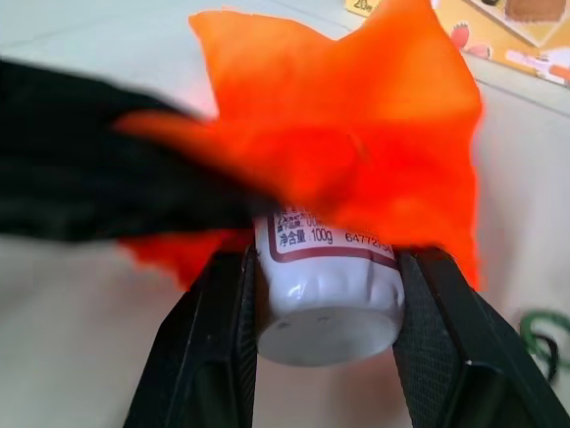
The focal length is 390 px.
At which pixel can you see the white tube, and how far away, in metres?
[329, 293], 0.069 metres

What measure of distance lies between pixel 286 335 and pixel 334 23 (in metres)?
0.29

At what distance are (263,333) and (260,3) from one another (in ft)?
1.08

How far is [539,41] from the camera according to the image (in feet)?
0.80

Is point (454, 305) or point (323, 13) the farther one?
point (323, 13)

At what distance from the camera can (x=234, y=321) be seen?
6.3 cm

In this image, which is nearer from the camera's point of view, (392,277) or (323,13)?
(392,277)

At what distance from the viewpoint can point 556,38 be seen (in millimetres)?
235

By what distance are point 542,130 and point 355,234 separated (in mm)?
198

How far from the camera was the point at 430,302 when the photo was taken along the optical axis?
0.221 ft

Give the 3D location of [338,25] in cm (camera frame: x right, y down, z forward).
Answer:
(4.3, -14.9, 30.4)

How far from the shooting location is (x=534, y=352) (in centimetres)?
13.2

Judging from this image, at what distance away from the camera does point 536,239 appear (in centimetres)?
16.5

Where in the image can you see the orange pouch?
[364,143]

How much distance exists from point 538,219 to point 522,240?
0.02 metres

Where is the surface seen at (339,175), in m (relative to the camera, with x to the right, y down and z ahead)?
(0.011, -0.008, 0.077)

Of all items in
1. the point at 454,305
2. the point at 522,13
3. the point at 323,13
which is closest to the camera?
the point at 454,305

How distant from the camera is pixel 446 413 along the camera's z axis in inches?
2.41

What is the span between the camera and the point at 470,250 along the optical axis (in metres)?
0.10
